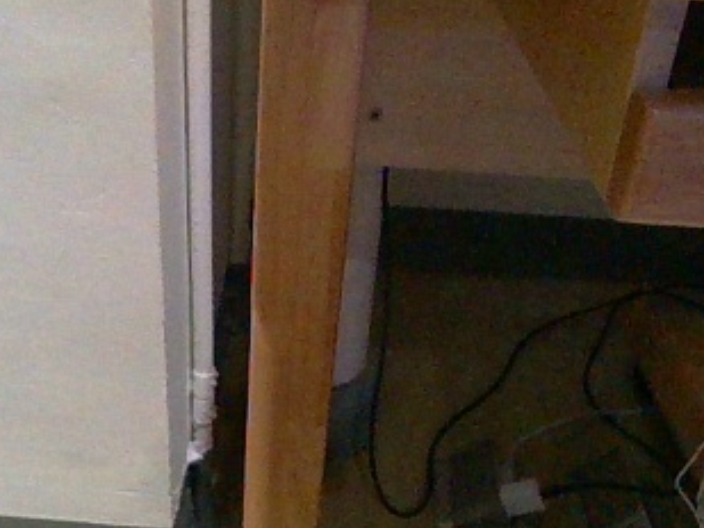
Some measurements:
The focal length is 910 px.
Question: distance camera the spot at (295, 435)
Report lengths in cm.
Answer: Estimated at 43.2 cm.

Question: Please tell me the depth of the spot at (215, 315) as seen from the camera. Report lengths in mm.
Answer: 923 mm or so.

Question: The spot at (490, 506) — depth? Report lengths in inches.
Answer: Its depth is about 43.0 in.

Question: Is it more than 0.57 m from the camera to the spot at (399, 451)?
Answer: Yes.

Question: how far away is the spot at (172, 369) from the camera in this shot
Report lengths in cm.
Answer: Approximately 81.1 cm.

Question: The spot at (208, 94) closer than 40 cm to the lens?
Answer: No.

